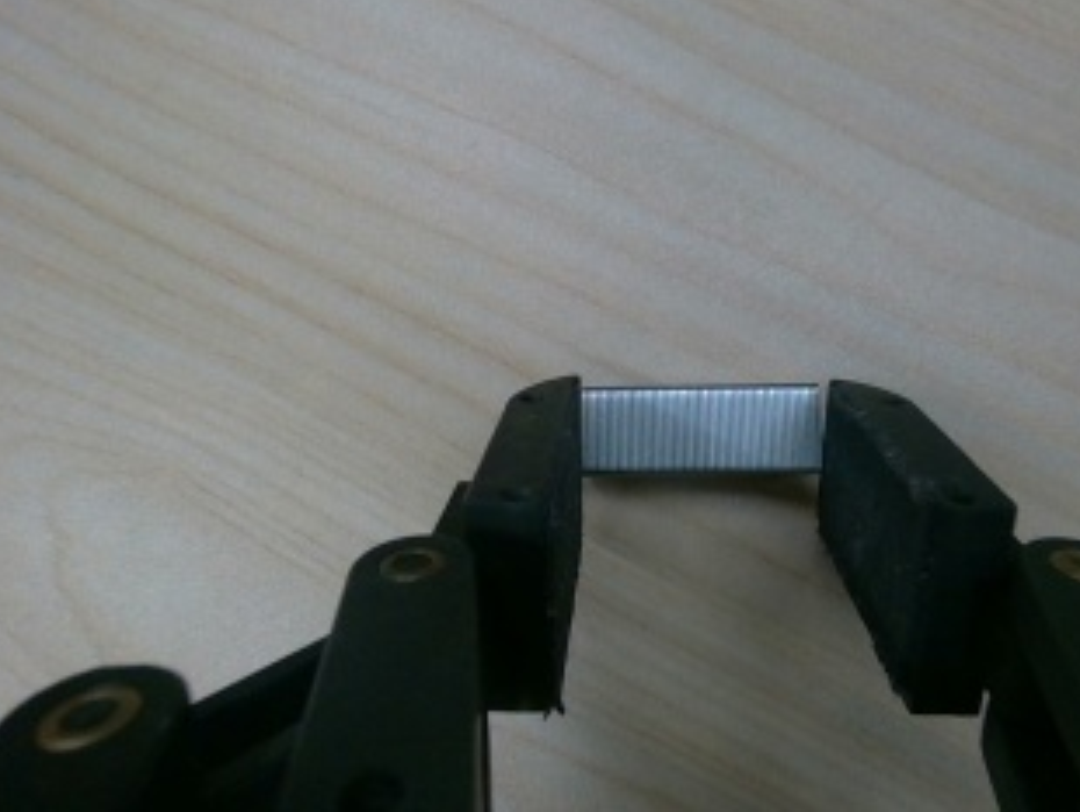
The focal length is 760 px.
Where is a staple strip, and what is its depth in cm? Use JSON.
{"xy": [698, 430], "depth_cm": 9.3}
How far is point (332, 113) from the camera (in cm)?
12.7
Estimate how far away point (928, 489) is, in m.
0.069
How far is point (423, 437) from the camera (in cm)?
11.9
